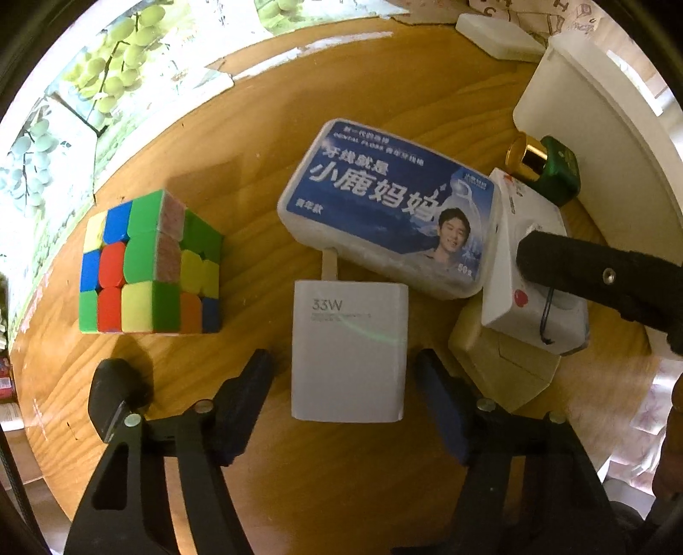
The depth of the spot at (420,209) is 10 centimetres.
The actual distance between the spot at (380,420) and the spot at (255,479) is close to 9 centimetres.
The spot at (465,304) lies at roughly 12 centimetres from the camera.
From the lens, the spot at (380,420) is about 9 centimetres away.
